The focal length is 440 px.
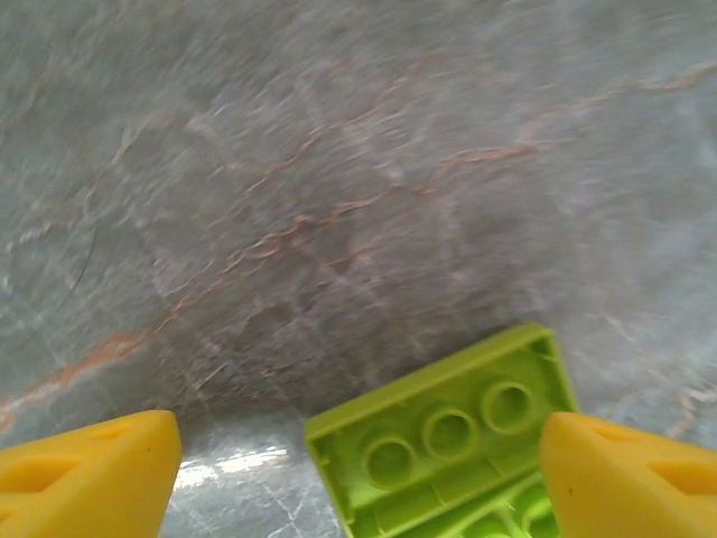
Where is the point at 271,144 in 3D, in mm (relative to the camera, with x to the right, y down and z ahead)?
(-20, -30, 106)

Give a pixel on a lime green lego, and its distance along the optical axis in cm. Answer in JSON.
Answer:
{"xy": [444, 432], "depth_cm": 10.8}

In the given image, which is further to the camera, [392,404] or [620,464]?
[392,404]

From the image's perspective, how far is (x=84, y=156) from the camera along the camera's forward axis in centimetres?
10.1

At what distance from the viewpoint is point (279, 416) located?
0.370 feet

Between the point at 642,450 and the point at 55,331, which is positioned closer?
the point at 642,450

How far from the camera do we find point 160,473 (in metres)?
0.086

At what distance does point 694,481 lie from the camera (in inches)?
2.76

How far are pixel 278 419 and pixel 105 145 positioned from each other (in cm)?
7.8

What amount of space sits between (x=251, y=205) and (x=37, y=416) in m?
0.072

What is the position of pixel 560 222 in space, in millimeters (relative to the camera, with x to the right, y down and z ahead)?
(56, -13, 118)

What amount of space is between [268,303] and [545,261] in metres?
0.074

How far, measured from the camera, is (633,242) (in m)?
0.121

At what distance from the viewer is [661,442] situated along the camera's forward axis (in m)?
0.076

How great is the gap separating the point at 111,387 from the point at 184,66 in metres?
0.079

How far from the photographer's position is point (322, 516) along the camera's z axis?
0.117m

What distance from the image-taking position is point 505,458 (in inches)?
4.37
